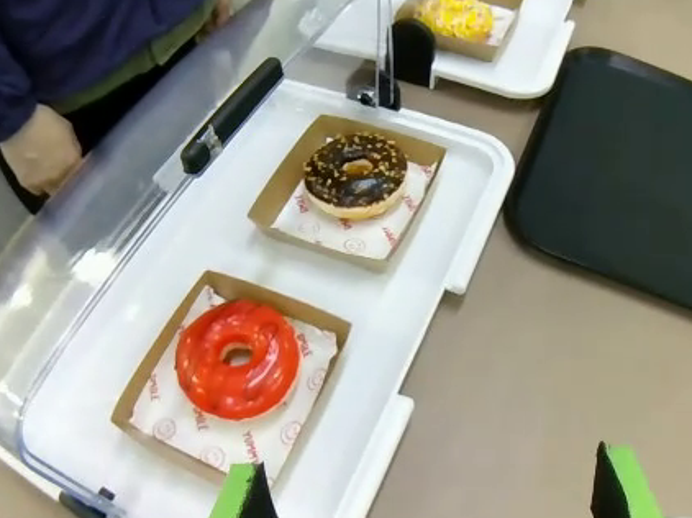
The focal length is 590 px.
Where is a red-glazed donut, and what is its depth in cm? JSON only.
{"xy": [225, 390], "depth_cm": 39.9}
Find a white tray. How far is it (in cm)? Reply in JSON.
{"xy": [338, 464], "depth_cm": 40.3}
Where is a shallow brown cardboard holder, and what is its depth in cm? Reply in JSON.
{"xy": [425, 153], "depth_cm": 54.9}
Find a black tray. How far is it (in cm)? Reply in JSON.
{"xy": [637, 189], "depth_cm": 55.6}
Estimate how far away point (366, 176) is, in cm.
51.4
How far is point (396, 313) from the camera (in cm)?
47.1
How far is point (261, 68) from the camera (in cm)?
32.7
